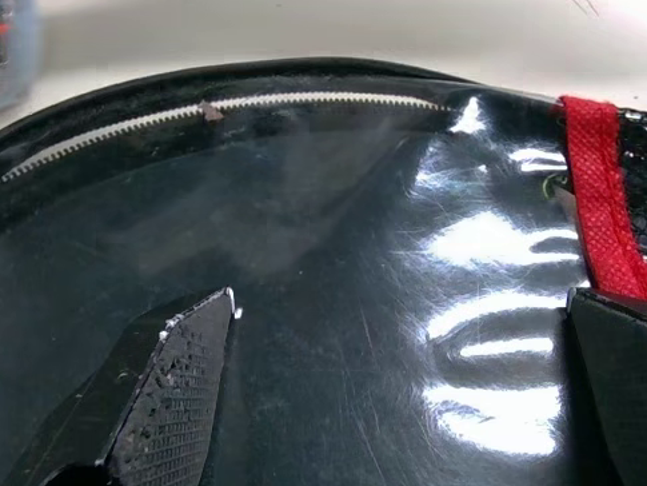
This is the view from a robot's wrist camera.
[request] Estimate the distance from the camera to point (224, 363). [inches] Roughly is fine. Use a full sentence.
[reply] The estimated depth of point (224, 363) from the camera is 4 inches.
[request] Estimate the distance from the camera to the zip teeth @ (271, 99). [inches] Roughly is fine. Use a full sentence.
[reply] The estimated depth of the zip teeth @ (271, 99) from the camera is 5 inches.
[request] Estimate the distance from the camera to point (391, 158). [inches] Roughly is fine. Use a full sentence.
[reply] The estimated depth of point (391, 158) from the camera is 5 inches.
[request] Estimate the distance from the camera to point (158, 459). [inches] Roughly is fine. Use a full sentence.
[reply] The estimated depth of point (158, 459) from the camera is 3 inches.
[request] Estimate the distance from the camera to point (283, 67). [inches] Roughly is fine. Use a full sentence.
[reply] The estimated depth of point (283, 67) from the camera is 5 inches.
